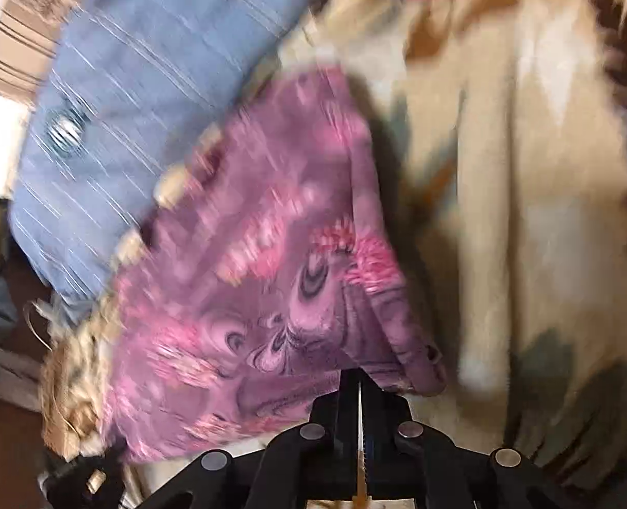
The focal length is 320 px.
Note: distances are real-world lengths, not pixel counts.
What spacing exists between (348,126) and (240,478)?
0.16 metres

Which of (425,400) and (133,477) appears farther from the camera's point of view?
(133,477)

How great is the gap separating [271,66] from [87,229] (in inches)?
20.56

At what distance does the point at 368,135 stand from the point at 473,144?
0.193 feet

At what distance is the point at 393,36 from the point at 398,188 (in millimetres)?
156

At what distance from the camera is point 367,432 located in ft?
0.25

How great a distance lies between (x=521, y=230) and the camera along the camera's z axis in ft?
0.32

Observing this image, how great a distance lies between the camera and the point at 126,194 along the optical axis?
1.704ft

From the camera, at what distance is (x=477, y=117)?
0.353 ft

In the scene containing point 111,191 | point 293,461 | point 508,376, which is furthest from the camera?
point 111,191

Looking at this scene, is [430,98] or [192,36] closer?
[430,98]

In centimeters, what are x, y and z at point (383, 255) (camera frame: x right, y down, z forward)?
(2.5, 0.0, 11.1)

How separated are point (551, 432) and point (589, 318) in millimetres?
44

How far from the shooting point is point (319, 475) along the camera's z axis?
0.206ft

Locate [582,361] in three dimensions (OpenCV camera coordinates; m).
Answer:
(0.091, 0.035, 0.074)

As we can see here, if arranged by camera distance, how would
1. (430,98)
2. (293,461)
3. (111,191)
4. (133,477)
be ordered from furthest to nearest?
1. (111,191)
2. (133,477)
3. (430,98)
4. (293,461)

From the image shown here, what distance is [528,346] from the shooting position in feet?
0.29

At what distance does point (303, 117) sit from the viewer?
0.19 metres

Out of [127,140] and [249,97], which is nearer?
[249,97]

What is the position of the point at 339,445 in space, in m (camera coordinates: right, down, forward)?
(0.006, 0.050, 0.072)

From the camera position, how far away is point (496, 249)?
98 millimetres

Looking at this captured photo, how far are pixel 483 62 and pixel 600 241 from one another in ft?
0.31

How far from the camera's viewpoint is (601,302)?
0.241ft
